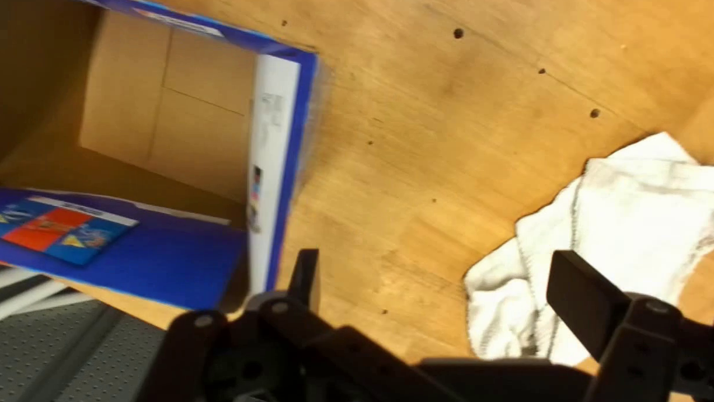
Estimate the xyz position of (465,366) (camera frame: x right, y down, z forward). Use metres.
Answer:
(0.024, 0.037, 0.095)

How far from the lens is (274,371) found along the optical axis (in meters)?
0.114

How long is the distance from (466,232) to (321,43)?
246 mm

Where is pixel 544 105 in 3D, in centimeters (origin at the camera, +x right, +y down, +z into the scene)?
(18.6, -9.5, 42.6)

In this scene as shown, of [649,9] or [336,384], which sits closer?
[336,384]

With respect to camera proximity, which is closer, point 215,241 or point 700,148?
point 215,241

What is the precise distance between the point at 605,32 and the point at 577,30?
25 millimetres

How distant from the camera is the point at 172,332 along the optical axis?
0.333 ft

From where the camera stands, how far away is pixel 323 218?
46.5 cm

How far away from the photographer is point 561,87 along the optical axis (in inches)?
16.57

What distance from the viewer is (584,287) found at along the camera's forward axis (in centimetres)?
13.6

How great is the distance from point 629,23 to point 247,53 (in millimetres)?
362

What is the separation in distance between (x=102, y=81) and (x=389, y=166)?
0.305m

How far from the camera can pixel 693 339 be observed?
111 mm

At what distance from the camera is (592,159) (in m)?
0.434

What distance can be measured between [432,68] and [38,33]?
33.8 cm

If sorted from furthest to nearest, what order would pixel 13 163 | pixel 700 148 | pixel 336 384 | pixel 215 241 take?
pixel 700 148 → pixel 13 163 → pixel 215 241 → pixel 336 384

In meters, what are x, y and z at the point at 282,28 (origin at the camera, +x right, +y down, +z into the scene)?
(-0.072, -0.168, 0.418)

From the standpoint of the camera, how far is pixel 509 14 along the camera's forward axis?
1.330ft

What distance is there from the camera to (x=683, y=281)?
46.3 cm

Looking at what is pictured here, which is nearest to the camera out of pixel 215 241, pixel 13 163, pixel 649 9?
pixel 215 241

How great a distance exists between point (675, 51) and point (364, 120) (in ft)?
0.985
